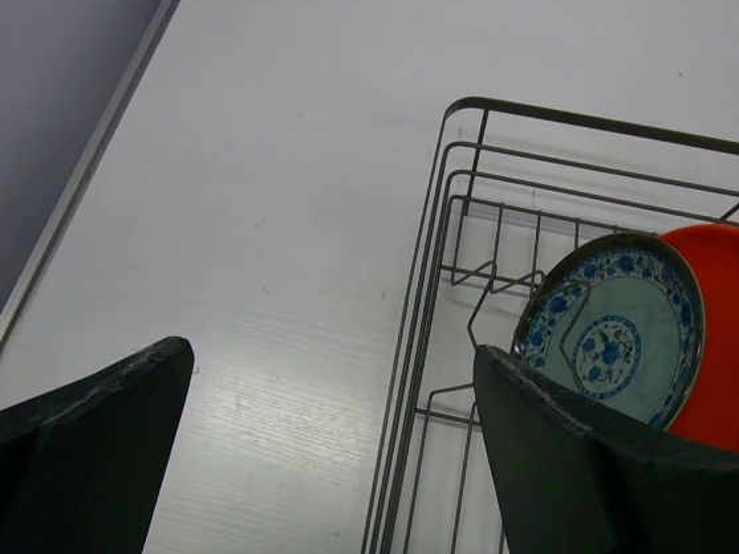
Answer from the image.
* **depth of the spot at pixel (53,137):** 44.4 centimetres
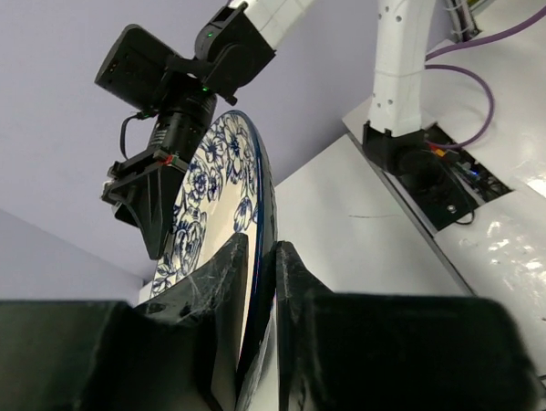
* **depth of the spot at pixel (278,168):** 88.1 centimetres
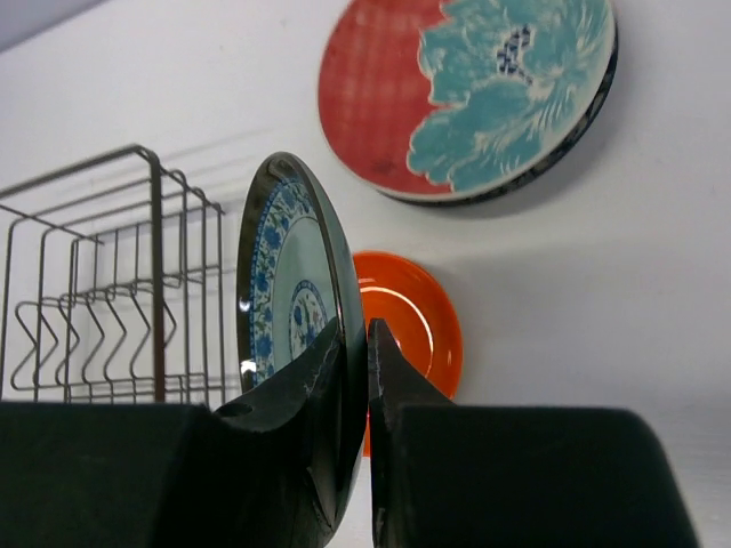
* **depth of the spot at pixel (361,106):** 35.8 centimetres
